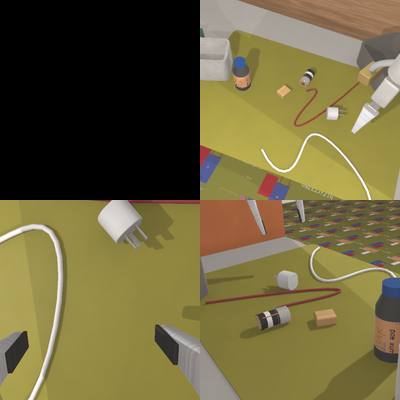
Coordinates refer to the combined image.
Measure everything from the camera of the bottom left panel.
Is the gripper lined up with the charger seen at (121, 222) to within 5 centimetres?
nope
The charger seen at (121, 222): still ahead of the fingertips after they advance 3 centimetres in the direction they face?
yep
